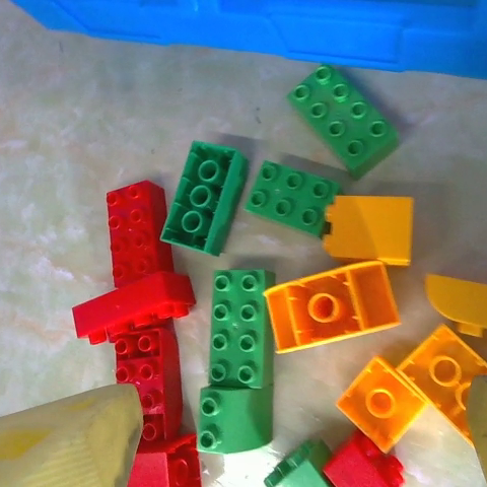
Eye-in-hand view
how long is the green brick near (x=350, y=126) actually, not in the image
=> 2.6 inches
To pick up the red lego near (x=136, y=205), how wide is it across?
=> 1.3 inches
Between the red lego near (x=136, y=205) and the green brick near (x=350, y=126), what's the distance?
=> 5.5 inches
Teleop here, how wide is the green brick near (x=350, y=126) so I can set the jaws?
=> 1.2 inches
